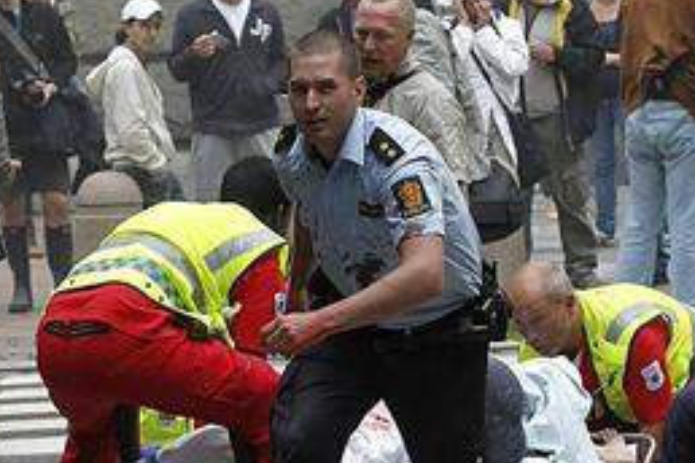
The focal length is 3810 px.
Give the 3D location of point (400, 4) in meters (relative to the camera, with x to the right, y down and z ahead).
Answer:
(0.14, -0.58, 9.81)

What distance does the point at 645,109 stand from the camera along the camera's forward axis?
646 inches

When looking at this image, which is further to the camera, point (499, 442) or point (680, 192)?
point (680, 192)

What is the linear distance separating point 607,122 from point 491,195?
7.30m

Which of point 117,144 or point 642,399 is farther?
point 117,144

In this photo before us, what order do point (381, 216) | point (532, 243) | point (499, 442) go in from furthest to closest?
point (532, 243), point (499, 442), point (381, 216)

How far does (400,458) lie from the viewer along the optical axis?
9.50 m

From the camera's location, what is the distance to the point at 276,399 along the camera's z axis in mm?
8703

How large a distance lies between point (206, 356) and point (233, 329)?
191 millimetres

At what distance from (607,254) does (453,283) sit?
38.7ft

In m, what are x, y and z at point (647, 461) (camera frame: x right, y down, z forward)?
(0.83, 0.63, 10.48)

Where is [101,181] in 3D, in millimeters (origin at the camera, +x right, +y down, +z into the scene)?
(-1095, -221, 16990)

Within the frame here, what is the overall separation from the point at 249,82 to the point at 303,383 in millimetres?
10474

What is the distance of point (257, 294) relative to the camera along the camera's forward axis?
9.21 m

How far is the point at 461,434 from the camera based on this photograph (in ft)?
28.0

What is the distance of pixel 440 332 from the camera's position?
8471mm

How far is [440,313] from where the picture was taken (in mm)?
8472

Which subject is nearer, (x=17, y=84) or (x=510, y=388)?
(x=510, y=388)

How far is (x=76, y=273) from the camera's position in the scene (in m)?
9.32

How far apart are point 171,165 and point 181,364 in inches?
384

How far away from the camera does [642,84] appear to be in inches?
646

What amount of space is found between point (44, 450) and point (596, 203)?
306 inches

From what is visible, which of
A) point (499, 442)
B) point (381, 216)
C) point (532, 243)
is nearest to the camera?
point (381, 216)
